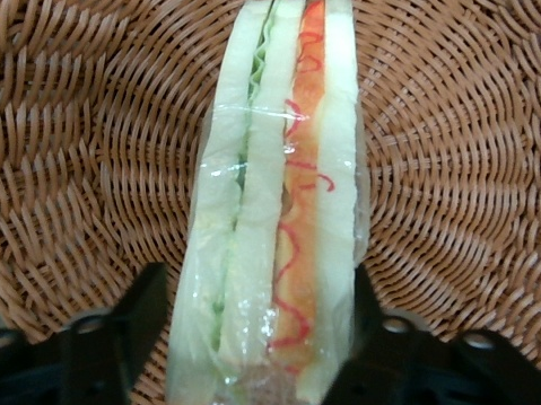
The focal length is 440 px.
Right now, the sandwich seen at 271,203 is 5 cm from the gripper tips.
